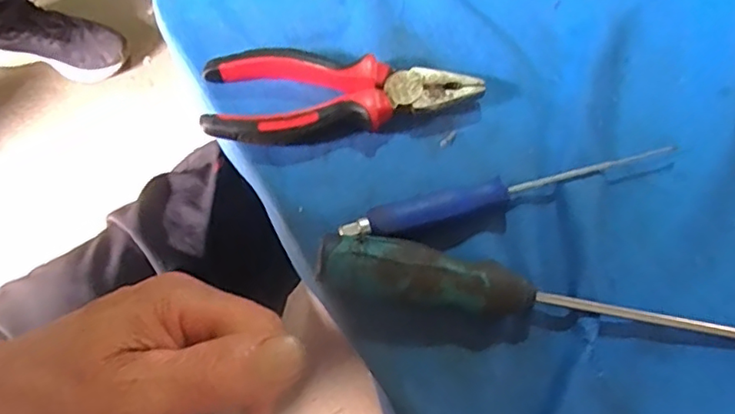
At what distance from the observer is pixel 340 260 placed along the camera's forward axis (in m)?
0.284

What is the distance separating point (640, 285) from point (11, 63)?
1149mm

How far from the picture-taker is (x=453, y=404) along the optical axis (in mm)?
291

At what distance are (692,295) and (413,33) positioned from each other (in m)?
0.217

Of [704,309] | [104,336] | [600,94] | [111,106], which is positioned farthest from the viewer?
[111,106]

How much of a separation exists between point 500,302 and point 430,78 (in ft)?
0.434

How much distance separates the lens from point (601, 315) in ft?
0.982

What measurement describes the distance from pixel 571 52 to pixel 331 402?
0.675 meters

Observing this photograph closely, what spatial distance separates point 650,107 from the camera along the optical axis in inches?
13.54

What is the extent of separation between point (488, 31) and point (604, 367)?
20.7 centimetres

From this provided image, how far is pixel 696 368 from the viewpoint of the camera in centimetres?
29.7

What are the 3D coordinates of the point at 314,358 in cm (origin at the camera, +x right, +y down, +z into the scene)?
(-8.1, 23.1, 90.6)

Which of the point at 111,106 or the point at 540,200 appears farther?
the point at 111,106

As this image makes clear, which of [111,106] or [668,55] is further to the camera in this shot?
[111,106]

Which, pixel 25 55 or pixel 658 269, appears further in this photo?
pixel 25 55

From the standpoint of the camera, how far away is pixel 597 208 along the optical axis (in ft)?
1.072

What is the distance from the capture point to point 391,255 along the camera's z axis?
28.4cm

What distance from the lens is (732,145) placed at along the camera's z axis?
1.106ft

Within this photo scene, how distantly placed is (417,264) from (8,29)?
973 millimetres

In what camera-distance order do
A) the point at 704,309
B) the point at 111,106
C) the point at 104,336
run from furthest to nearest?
1. the point at 111,106
2. the point at 704,309
3. the point at 104,336

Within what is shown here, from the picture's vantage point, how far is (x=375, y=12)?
0.370 meters

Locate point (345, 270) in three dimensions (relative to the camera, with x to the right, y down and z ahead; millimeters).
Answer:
(-11, 30, 284)

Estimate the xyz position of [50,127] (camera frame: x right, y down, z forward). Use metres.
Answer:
(-0.566, -0.142, 1.056)
